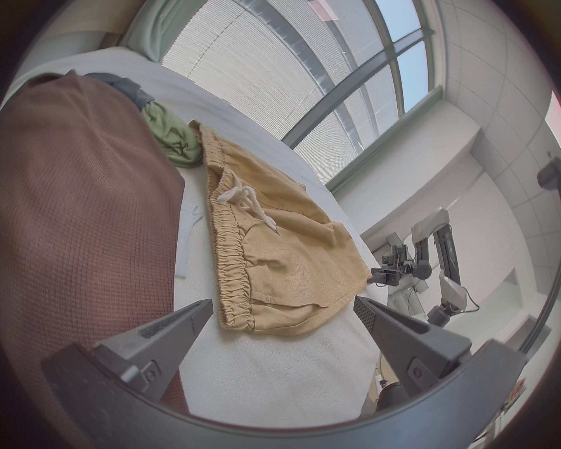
lens-to-point at (274, 113) distance = 1175 mm.
lens-to-point at (254, 358) distance = 104 mm.
lens-to-point at (377, 325) distance = 60 mm.
lens-to-point at (222, 311) distance = 114 mm.
lens-to-point at (192, 160) distance = 192 mm.
lens-to-point at (167, 201) distance = 121 mm.
estimated 3D distance, the point at (377, 325) to the point at (222, 311) = 115 mm.
the point at (381, 160) depth estimate = 1816 mm.
